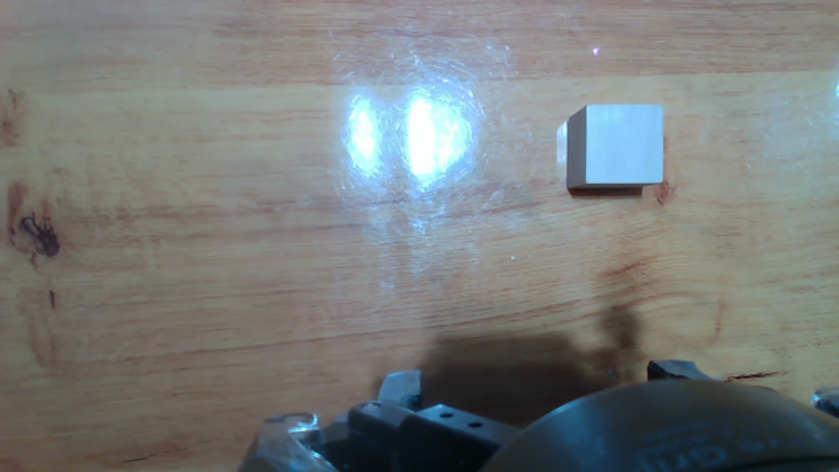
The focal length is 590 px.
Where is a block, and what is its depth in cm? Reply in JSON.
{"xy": [616, 131], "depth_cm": 37.6}
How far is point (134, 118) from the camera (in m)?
0.425
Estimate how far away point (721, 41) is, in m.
0.424
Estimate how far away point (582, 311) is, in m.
0.428
